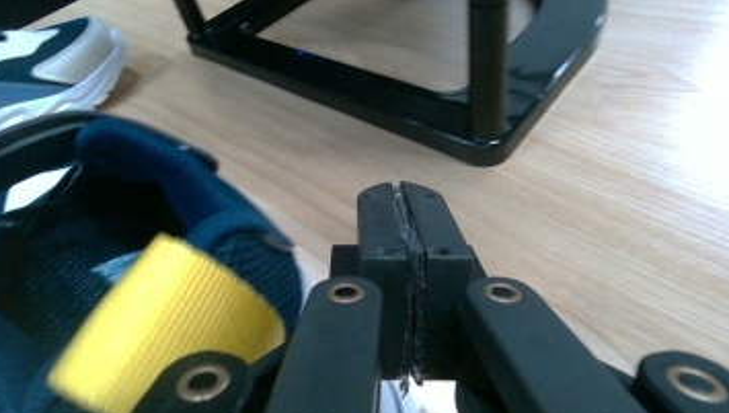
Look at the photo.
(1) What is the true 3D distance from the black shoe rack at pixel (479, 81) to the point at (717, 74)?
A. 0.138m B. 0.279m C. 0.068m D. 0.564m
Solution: A.
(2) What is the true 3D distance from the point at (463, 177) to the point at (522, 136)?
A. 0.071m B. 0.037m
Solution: B.
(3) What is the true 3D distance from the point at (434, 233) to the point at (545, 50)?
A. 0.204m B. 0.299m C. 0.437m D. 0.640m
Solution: A.
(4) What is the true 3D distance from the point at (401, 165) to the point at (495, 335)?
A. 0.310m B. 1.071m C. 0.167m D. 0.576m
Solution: C.
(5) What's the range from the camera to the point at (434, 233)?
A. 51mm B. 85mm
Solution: B.
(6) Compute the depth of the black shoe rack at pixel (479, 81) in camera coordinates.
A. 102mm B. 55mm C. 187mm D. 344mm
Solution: C.
